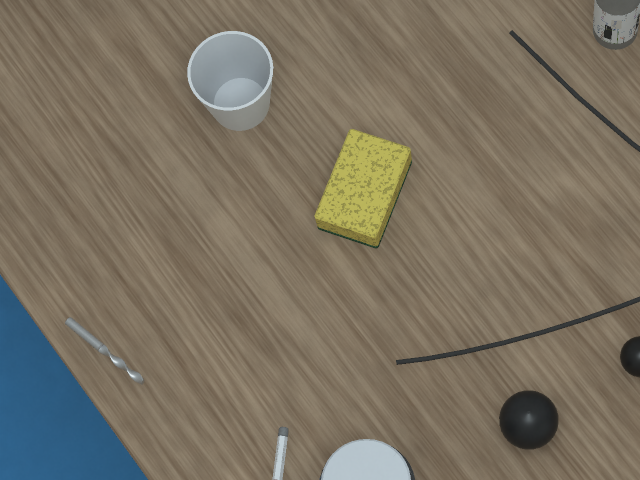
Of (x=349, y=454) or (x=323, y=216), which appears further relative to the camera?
(x=323, y=216)

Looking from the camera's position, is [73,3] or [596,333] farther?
[73,3]

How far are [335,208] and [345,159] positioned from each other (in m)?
0.053

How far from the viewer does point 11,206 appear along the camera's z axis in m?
2.306

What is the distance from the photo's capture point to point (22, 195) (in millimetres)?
2309

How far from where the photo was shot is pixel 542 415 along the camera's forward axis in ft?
6.987

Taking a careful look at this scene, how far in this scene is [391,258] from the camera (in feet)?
7.387

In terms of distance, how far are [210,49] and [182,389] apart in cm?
34.2

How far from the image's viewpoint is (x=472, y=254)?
88.40 inches

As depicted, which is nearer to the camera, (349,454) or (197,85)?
(349,454)

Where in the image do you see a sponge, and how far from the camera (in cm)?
(363, 188), 224.0 cm

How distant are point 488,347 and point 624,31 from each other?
0.349 m

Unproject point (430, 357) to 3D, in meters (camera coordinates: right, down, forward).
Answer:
(0.108, 0.115, 2.209)

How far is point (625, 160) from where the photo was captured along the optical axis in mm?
2264

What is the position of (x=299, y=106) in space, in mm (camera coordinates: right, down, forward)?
(-21, -137, 2315)

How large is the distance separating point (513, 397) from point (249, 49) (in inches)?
17.51

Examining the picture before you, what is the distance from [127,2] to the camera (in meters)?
2.371

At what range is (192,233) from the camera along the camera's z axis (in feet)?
7.477
